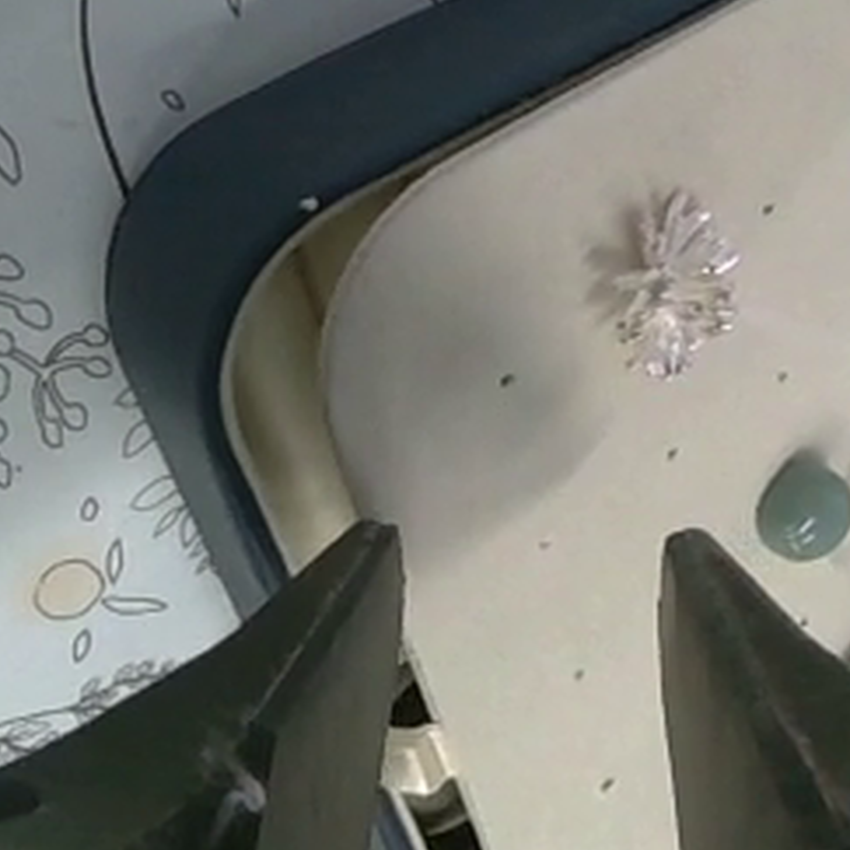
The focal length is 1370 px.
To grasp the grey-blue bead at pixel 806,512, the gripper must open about 1.4 centimeters.
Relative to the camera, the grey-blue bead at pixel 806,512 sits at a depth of 19.2 centimeters.
